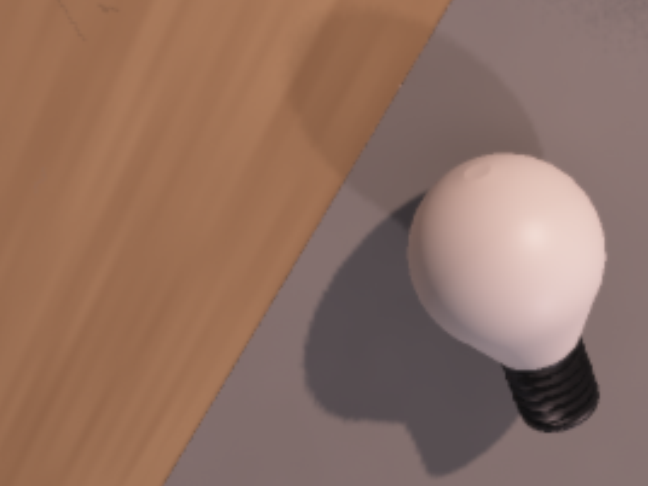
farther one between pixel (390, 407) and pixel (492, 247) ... pixel (390, 407)
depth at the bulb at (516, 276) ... 157 millimeters
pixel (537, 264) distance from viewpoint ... 157 millimeters
